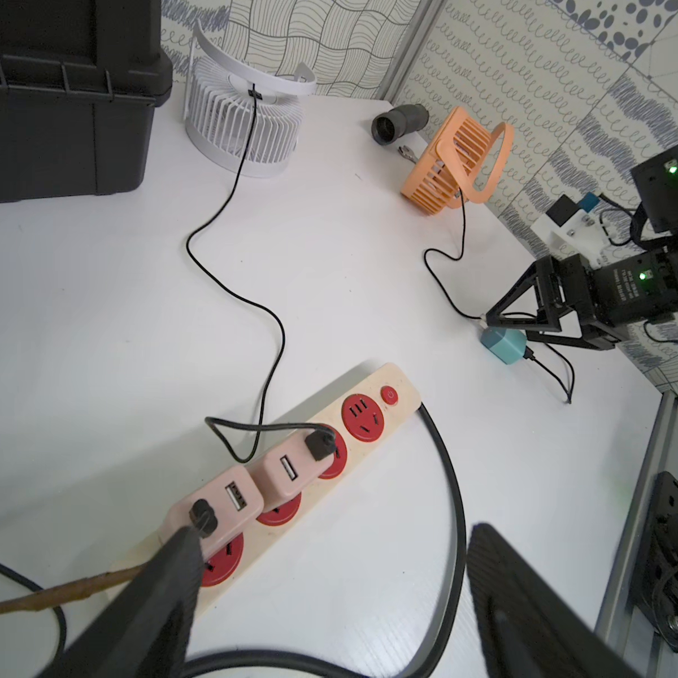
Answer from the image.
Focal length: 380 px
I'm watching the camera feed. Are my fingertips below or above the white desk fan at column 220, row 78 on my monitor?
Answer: In the photo, the fingertips are below the white desk fan at column 220, row 78.
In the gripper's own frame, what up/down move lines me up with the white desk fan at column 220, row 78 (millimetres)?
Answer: It's 128 millimetres up in the gripper's frame.
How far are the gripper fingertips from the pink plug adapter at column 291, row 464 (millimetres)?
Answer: 104 millimetres from the fingertips.
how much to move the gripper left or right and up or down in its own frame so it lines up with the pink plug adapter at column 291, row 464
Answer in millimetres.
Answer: Move 23 millimetres left and 58 millimetres down.
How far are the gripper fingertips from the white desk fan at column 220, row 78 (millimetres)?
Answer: 431 millimetres from the fingertips.
